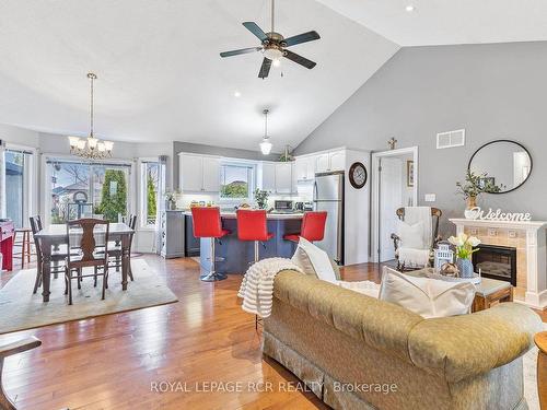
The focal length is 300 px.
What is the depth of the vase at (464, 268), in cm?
277.1
